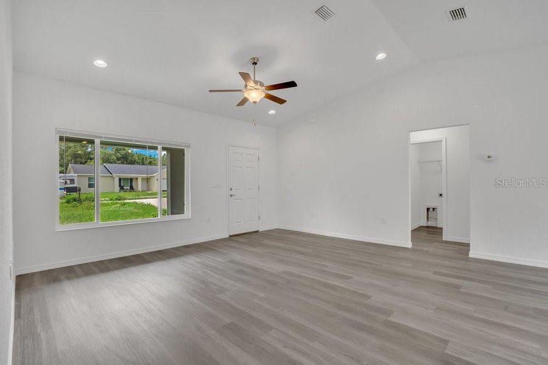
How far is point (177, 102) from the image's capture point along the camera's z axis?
5.14 meters

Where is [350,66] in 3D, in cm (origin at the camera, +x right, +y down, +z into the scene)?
(138, -210, 466)

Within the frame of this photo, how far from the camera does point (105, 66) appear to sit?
371 cm

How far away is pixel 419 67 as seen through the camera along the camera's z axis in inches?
193

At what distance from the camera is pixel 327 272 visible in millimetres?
3750

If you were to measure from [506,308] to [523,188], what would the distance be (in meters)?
2.39

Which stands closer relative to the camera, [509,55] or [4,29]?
[4,29]

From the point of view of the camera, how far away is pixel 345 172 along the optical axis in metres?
5.97

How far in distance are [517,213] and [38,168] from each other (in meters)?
7.37

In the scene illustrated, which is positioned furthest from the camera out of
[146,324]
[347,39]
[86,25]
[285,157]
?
[285,157]

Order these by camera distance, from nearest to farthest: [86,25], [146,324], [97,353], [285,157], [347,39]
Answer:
[97,353], [146,324], [86,25], [347,39], [285,157]

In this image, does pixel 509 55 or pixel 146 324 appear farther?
pixel 509 55

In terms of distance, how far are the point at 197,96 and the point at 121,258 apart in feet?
10.7

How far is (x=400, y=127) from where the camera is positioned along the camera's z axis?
17.0ft

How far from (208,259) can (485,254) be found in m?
4.68

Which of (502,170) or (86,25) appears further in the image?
(502,170)

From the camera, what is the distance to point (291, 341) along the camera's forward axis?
2.14 meters

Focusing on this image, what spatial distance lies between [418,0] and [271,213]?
5.53m

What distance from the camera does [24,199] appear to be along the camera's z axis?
145 inches

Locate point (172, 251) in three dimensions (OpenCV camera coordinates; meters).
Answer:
(-1.96, 1.33, 4.95)

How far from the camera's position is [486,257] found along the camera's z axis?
14.2ft

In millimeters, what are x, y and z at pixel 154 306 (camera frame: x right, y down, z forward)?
(-1275, 1327, 2762)

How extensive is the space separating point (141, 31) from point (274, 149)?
4659mm
